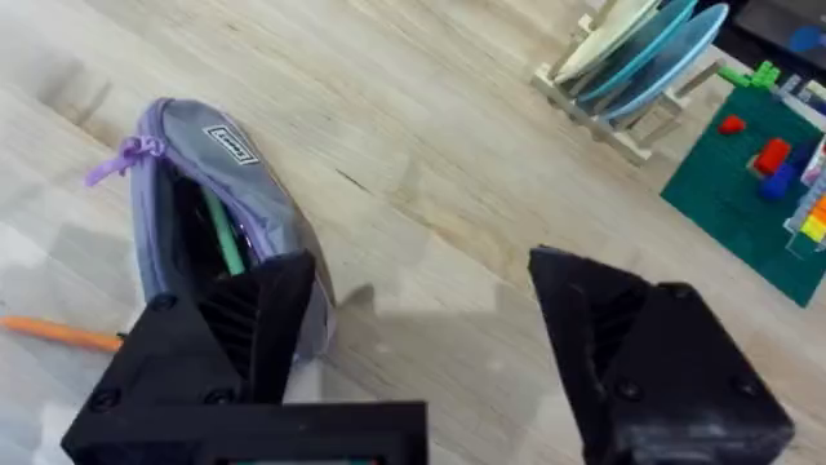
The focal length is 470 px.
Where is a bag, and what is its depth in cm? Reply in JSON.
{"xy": [216, 217], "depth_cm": 34.1}
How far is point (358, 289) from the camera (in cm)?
38.7
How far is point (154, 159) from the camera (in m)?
0.30
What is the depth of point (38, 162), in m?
0.38
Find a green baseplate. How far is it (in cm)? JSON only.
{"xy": [713, 186], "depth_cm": 43.2}
